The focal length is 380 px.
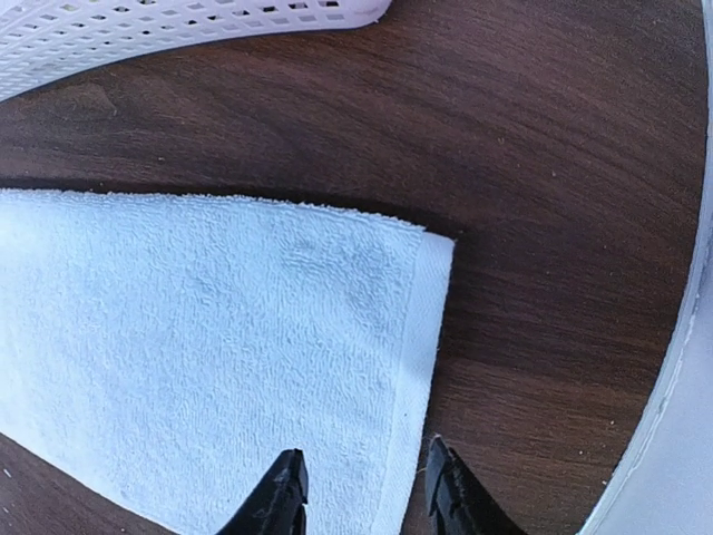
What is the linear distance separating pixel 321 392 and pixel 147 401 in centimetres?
8.9

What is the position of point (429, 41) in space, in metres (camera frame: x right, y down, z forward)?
(0.028, -0.092, 0.136)

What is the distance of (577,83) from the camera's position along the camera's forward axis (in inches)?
5.14

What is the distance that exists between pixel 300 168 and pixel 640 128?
0.15 metres

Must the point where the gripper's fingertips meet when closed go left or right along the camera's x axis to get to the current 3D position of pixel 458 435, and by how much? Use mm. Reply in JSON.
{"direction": "right", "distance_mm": 38}

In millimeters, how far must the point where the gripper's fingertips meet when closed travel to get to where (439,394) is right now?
56

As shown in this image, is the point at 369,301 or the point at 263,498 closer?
the point at 263,498

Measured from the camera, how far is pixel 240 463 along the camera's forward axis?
149 millimetres

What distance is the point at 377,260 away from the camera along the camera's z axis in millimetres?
135

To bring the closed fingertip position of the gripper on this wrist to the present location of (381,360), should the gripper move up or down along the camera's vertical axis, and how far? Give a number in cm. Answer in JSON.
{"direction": "up", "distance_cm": 1.9}

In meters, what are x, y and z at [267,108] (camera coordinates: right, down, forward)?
(-0.039, -0.064, 0.143)

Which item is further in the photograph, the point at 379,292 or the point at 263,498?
the point at 379,292

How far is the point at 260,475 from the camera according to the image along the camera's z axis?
148 millimetres

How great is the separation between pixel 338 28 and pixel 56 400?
0.801ft

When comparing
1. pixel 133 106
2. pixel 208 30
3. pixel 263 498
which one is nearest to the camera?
pixel 263 498

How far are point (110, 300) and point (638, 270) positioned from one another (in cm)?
23.9

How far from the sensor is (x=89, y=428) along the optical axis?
0.16m

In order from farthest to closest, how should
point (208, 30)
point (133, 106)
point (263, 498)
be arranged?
1. point (133, 106)
2. point (208, 30)
3. point (263, 498)

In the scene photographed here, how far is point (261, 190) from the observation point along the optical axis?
0.475ft

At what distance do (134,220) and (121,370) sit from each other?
74mm

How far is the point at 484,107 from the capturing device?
135mm

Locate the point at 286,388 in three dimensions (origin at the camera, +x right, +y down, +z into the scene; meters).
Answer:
(-0.030, 0.049, 0.145)

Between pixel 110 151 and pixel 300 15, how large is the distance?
11.3 cm

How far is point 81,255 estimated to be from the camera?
0.15 metres

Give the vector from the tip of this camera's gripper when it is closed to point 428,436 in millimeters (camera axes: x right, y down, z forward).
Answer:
(25, 15, 49)

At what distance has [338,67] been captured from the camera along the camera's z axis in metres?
0.14
